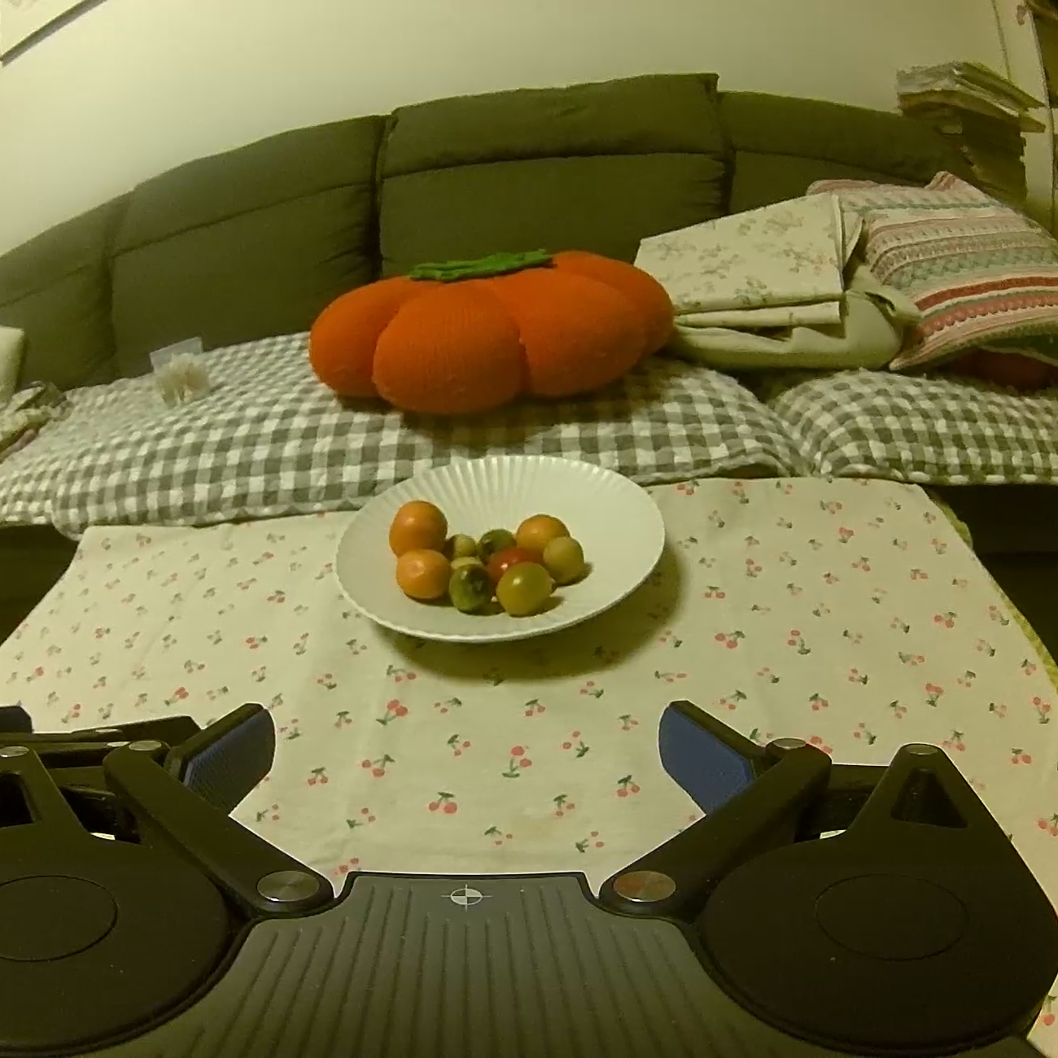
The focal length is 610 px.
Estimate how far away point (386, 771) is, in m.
0.289
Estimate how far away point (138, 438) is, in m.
0.584
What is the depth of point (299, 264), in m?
0.909
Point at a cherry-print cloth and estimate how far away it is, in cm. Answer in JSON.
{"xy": [834, 619], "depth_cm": 32.1}
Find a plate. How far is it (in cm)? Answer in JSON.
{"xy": [618, 522], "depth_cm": 39.3}
